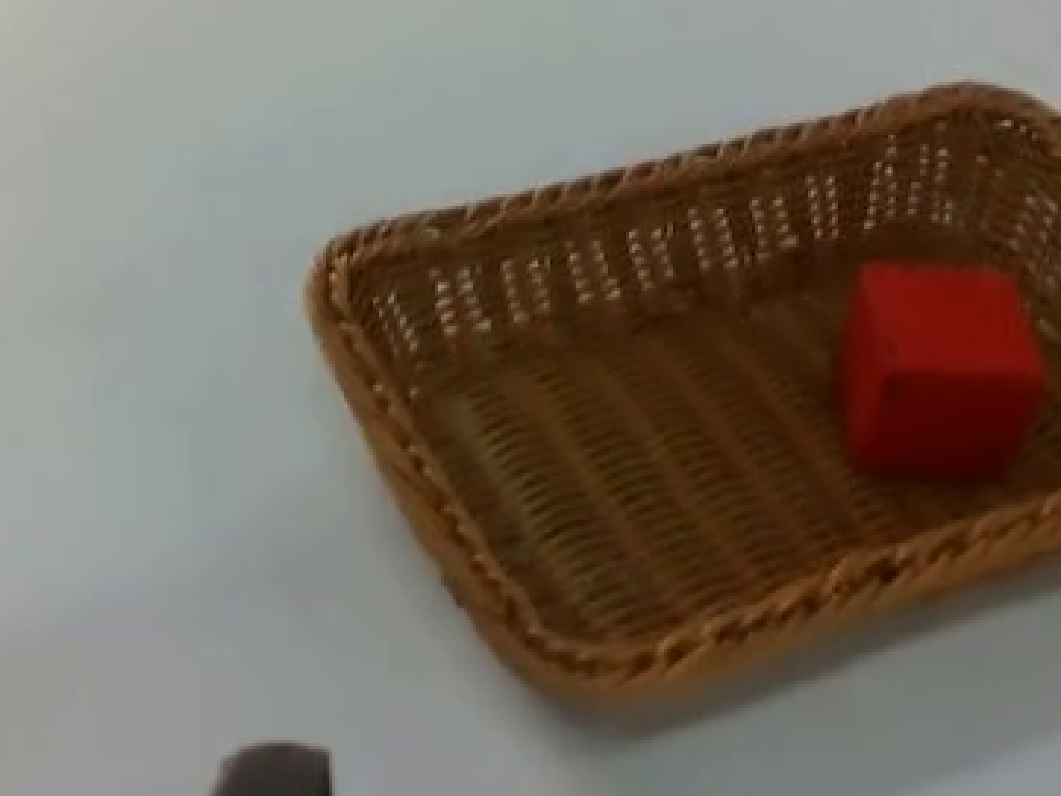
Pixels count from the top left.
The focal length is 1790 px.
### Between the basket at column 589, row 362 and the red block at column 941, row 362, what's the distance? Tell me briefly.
approx 12.3 centimetres

